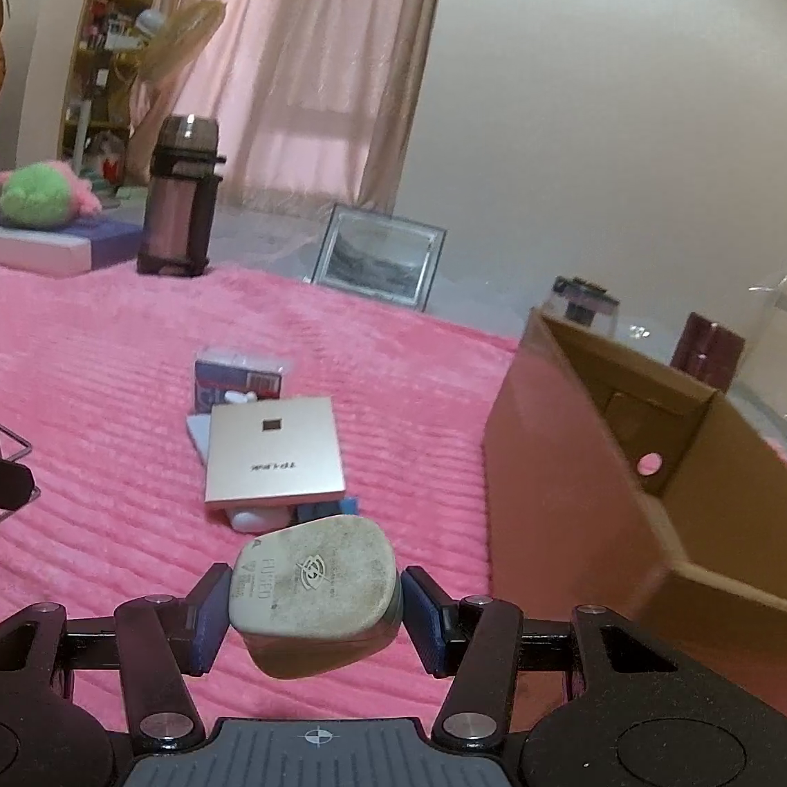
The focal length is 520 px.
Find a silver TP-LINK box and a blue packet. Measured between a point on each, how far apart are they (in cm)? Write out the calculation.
Silver TP-LINK box: pixel (274, 456), depth ≈ 33.4 cm
Blue packet: pixel (236, 380), depth ≈ 41.8 cm
Gap across the image ≈ 7.3 cm
Depth gap = 41.8 - 33.4 = 8.4 cm
Straight-line distance = sqrt(gap across the image^2 + depth gap^2) = sqrt(7.3^2 + 8.4^2) = 11.1 cm
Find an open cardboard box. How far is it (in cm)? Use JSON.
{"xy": [665, 473], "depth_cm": 43.5}
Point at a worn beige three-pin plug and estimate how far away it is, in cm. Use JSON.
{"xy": [316, 587], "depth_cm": 12.6}
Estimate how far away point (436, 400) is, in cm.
53.5
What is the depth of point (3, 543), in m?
0.260
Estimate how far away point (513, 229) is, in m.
1.300
